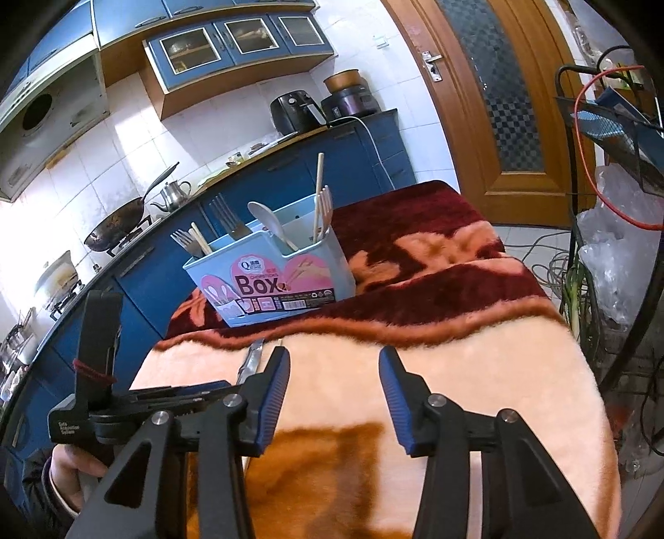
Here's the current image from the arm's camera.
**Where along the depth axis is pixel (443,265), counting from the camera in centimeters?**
Looks like 27.5 cm.

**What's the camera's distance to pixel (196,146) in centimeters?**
It's about 106.5 cm away.

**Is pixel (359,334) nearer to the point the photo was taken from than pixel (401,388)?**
nope

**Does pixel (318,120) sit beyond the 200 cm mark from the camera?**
nope

